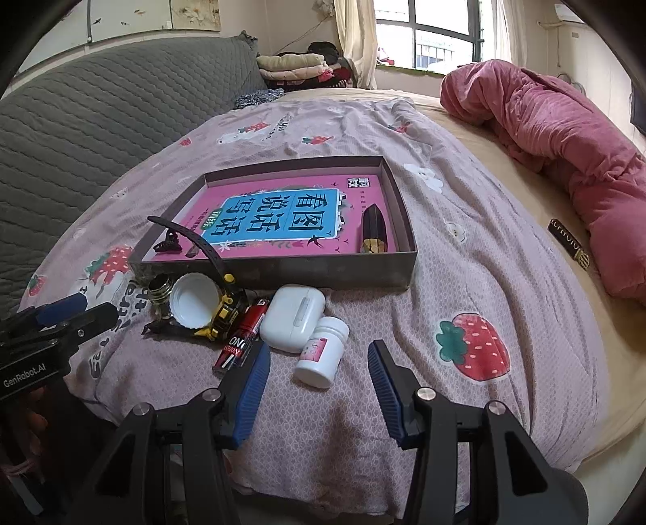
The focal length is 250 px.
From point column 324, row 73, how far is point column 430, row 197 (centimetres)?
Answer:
182.4 cm or so.
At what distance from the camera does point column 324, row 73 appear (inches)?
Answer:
It's about 54.0 in away.
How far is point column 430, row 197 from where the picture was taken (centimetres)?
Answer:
It's 29.1 cm away.
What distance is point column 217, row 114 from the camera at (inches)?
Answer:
About 39.1 in.
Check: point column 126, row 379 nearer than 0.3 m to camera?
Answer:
Yes
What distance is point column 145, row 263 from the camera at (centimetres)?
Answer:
21.7 cm or so.
